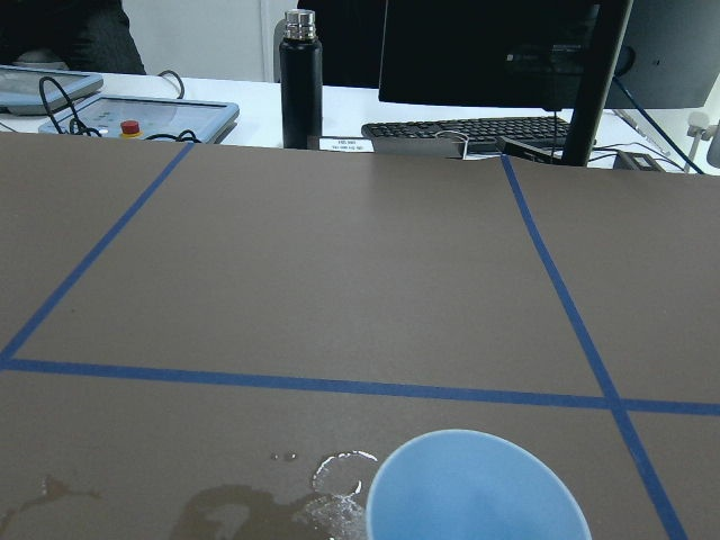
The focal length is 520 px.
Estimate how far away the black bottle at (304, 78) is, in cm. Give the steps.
Real size ≈ 6.6 cm
Opposite edges: (280, 78), (321, 78)
Size in pixels = 321 - 280 = 41 px
Depth = focal length * real size / size in pixels = 520 * 6.6 / 41 = 83.7 cm
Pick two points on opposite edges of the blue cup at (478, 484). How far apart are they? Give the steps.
Real size ≈ 7.0 cm
Opposite edges: (372, 484), (563, 484)
Size in pixels = 563 - 372 = 191 px
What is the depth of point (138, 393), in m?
0.321
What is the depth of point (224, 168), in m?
0.605
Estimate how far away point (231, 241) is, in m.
0.473
